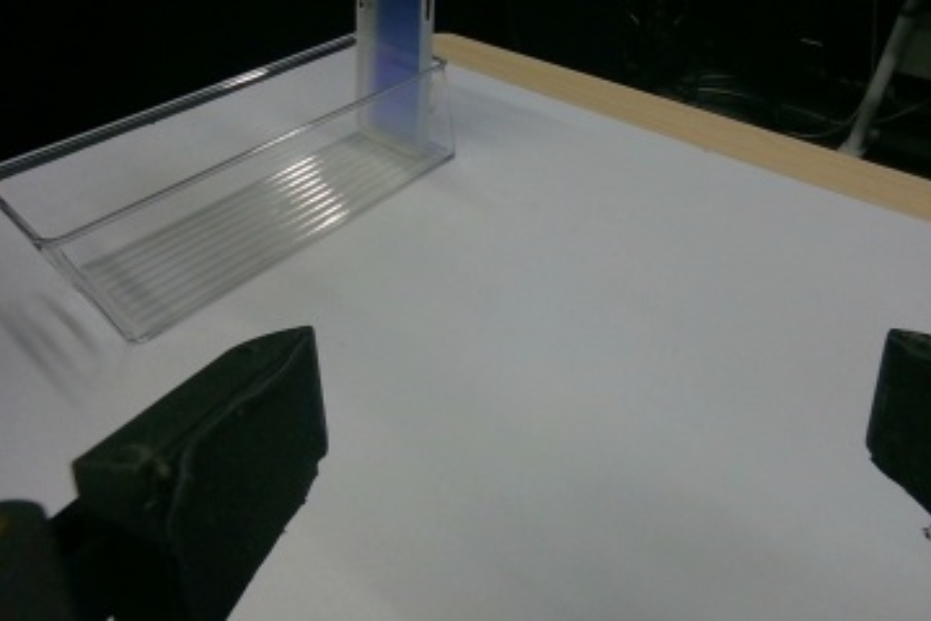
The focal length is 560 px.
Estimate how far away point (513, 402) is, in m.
0.272
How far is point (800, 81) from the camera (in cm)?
173.3
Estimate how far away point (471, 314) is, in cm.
31.5
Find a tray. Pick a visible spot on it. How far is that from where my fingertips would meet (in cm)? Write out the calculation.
Where the fingertips would meet: pixel (589, 342), depth ≈ 11.2 cm
Tray: pixel (159, 241), depth ≈ 36.3 cm
Forward = object depth - fingertip depth = 36.3 - 11.2 = 25.1 cm
Right of the fingertips ≈ -25.9 cm
Down from the fingertips ≈ -5.1 cm
Straight-line distance = sqrt(forward^2 + right^2 + down^2) = sqrt(25.1^2 + (-25.9)^2 + (-5.1)^2) = 36.4 cm
